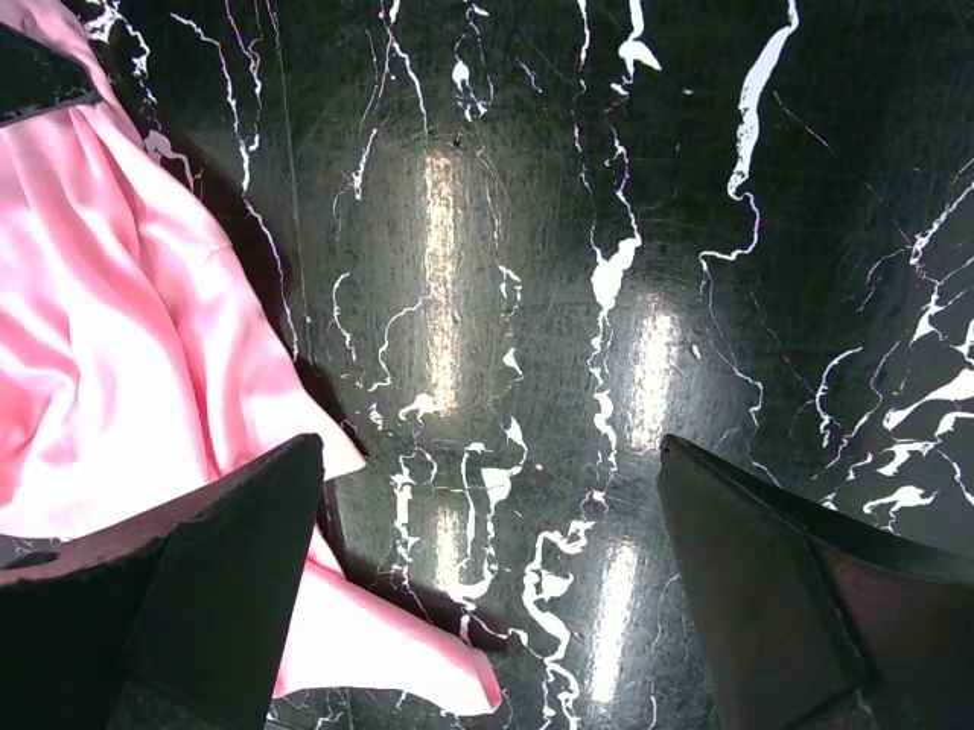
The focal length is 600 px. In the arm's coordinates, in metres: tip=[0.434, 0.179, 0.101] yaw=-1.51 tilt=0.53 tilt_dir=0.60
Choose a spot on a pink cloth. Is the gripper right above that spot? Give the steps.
Pink cloth: pixel (149, 380)
Going straight down, the gripper lands at: (556, 330)
Error right in the picture ≈ -0.169 m
Error up in the picture ≈ -0.027 m
Picture right, in the arm's axes = (cos(yaw), sin(yaw)) = (cos(-1.51), sin(-1.51)) = (0.061, -0.998)
Picture up, in the arm's axes = (-sin(yaw), cos(yaw)) = (0.998, 0.061)
Move = error right × picture right + error up × picture up = -0.169 × (0.061, -0.998) + (-0.027) × (0.998, 0.061) = (-0.037, 0.167) m
Goal = tip + move = (0.434, 0.179) + (-0.037, 0.167) = (0.397, 0.346) m
Length of the move = √((-0.037)² + 0.167²) = 0.171 m
Lined up (within 0.02 m)? 0.171 ≥ 0.02, so no
